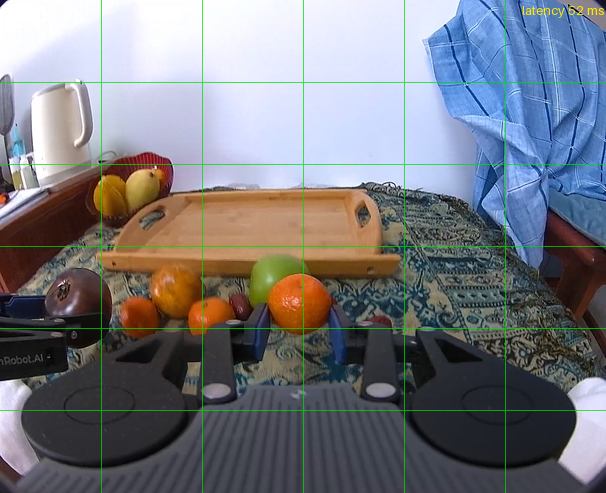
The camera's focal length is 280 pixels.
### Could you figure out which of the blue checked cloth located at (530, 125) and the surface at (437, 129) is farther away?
The surface at (437, 129).

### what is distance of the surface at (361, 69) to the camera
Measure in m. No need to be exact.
0.58 meters.

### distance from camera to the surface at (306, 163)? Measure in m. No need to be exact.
0.70 meters.

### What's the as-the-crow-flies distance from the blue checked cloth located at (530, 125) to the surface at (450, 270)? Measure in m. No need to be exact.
0.40 meters.

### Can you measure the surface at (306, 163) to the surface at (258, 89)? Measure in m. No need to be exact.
0.23 meters.

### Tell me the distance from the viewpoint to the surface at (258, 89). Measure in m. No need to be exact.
0.63 meters.

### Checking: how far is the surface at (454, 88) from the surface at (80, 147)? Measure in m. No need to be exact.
0.90 meters.

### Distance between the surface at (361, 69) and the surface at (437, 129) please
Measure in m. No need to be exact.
0.25 meters.

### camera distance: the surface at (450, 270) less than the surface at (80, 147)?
Yes.

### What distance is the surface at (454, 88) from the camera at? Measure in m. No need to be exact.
0.52 meters.

